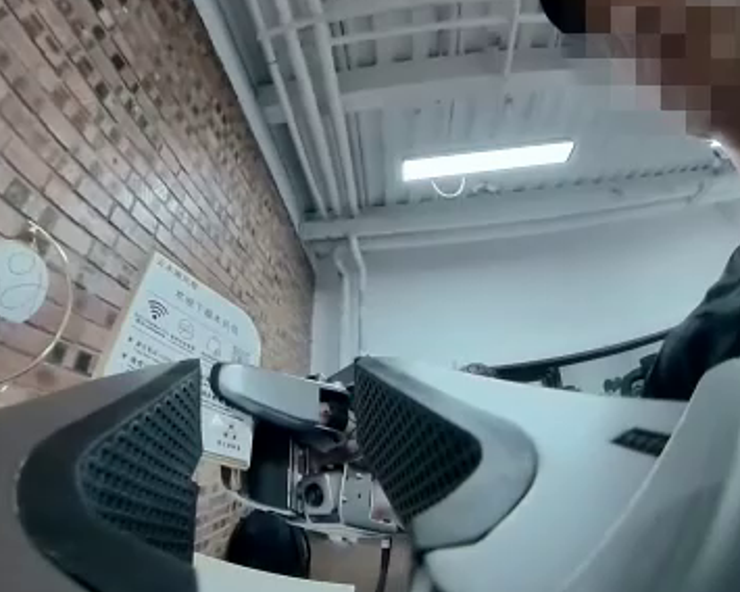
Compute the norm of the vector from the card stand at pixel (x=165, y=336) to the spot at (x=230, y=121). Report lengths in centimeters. Approximately 145.7 centimeters.
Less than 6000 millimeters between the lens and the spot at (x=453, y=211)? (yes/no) yes
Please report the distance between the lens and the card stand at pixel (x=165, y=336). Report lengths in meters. Approximately 0.182 meters.
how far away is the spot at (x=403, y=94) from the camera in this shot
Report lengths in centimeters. Looks like 177.3 centimeters.
